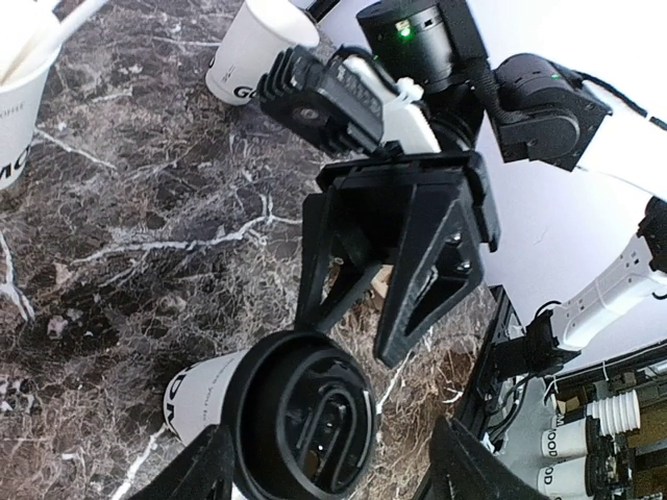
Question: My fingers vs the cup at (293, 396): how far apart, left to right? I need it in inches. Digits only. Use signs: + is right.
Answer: -0.6

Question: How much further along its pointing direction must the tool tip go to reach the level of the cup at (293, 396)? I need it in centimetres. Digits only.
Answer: 3.3

